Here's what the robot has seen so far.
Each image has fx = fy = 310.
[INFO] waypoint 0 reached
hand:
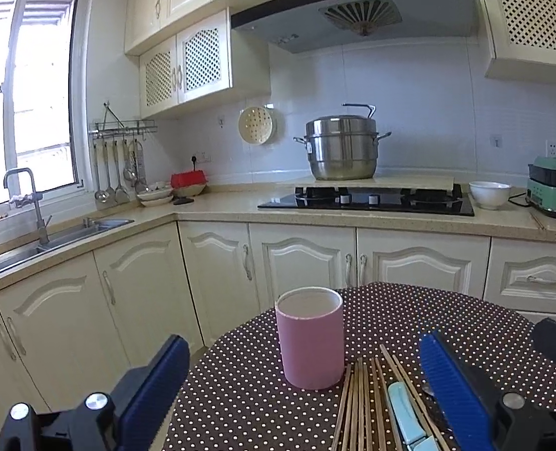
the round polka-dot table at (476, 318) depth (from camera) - 37 centimeters
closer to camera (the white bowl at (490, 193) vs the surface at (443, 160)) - The white bowl at (490, 193)
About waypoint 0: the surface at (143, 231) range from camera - 108 centimeters
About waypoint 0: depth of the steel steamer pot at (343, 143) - 97 centimeters
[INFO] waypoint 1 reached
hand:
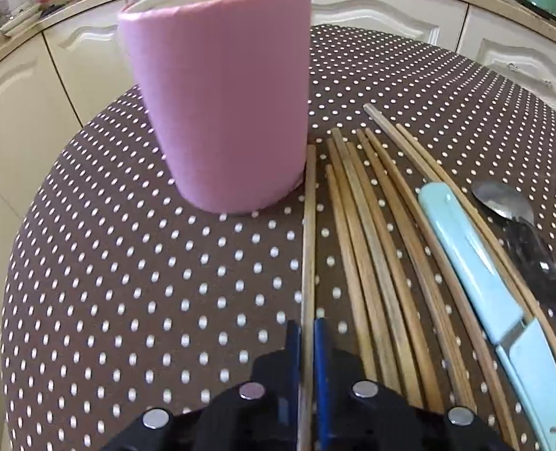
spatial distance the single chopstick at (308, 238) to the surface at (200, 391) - 9 centimeters
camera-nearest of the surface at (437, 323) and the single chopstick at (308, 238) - The surface at (437, 323)
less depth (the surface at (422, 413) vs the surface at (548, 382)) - The surface at (422, 413)
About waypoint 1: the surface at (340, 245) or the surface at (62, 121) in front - The surface at (340, 245)
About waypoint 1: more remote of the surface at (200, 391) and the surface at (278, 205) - The surface at (278, 205)
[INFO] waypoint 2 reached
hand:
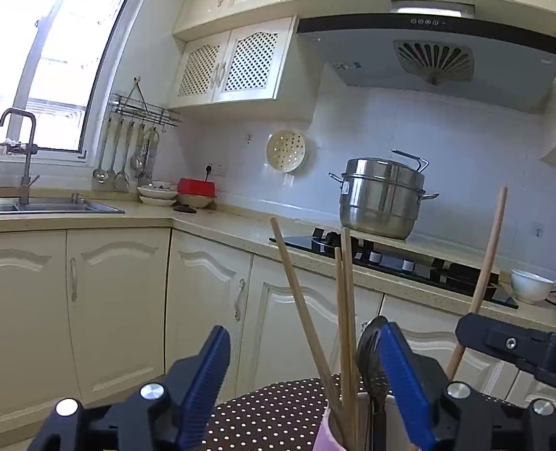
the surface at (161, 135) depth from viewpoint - 144 centimeters
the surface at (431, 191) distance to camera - 103 centimeters
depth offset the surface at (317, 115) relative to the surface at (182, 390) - 119 centimeters
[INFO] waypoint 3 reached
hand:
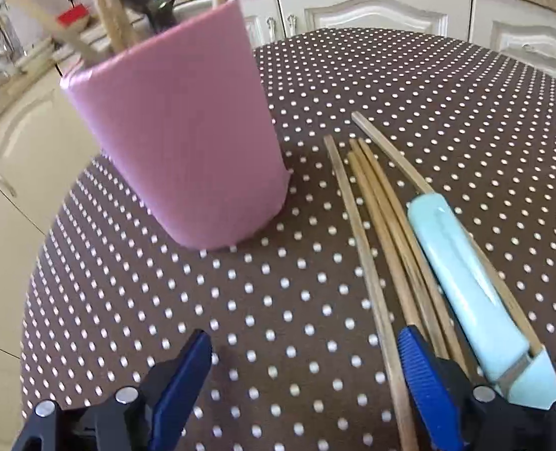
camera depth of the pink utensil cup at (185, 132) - 10 centimeters
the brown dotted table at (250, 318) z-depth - 13 centimeters
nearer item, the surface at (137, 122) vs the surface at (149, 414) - The surface at (149, 414)
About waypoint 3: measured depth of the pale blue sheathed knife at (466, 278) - 11 centimeters
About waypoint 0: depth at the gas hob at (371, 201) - 91 centimeters
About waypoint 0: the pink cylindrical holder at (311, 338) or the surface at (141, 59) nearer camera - The pink cylindrical holder at (311, 338)
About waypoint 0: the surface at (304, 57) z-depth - 127 centimeters
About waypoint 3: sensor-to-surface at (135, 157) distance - 11 centimeters
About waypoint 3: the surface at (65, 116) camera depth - 78 centimeters
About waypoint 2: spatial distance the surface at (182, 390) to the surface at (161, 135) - 156 centimeters
